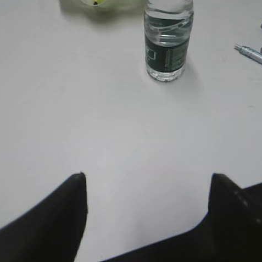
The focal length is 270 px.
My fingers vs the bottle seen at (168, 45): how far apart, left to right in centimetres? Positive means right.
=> 2.9
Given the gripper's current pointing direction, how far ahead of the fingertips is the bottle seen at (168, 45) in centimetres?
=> 23.8
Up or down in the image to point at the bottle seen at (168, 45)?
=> up
